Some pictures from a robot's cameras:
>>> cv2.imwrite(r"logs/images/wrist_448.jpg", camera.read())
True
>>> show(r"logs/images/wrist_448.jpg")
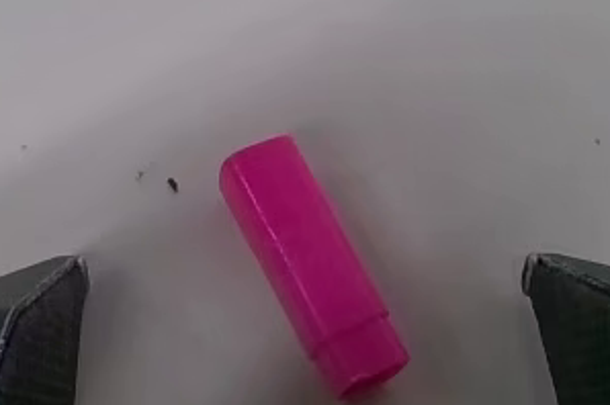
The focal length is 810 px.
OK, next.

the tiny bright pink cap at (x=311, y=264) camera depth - 9.5 centimetres
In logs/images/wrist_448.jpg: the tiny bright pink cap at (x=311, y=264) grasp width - 1.1 centimetres
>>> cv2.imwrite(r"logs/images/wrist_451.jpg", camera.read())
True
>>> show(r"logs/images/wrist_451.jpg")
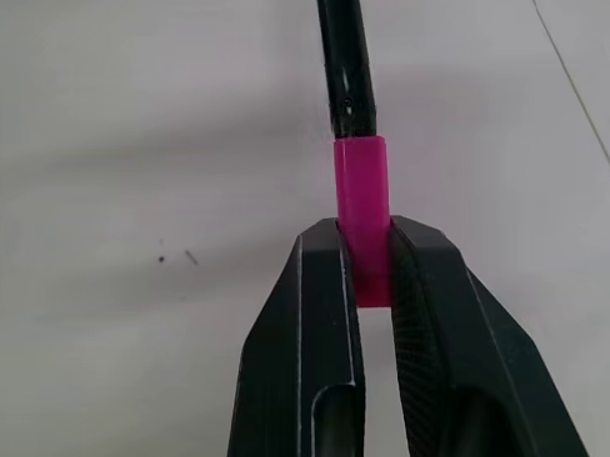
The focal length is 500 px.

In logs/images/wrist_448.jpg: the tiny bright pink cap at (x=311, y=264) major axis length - 3.3 centimetres
